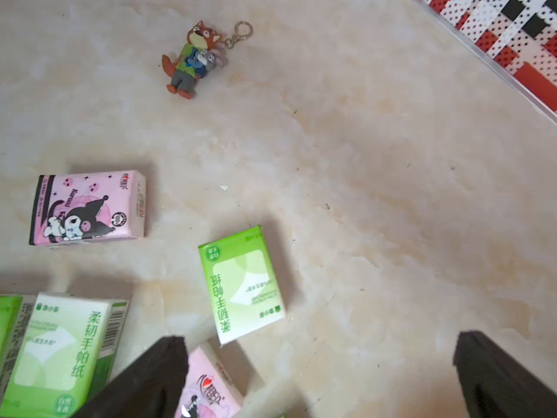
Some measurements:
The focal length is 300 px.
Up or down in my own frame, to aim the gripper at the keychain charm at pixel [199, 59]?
up
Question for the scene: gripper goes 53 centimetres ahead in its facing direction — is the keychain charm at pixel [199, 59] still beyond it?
no
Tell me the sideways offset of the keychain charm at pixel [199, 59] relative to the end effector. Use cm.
left: 12.0 centimetres
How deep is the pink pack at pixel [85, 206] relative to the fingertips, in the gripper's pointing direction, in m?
0.141 metres
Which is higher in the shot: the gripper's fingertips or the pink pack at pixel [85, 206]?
the pink pack at pixel [85, 206]
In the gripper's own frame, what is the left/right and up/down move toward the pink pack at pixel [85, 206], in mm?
left: 186 millimetres and down: 27 millimetres
